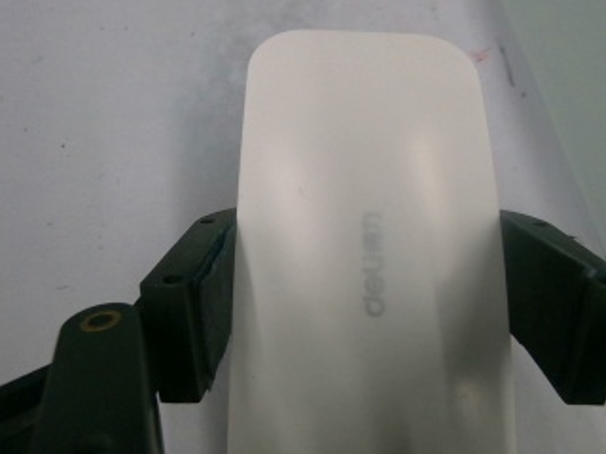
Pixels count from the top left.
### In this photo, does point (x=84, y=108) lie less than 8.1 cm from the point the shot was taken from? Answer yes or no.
no

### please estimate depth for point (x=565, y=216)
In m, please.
The depth is 0.158 m.

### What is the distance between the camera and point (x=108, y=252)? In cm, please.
Estimated at 13.9 cm.

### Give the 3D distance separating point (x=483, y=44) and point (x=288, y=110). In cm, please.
That's roughly 13.5 cm.

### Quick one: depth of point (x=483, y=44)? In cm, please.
I'd say 18.2 cm.

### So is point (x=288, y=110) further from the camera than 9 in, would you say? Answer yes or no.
no

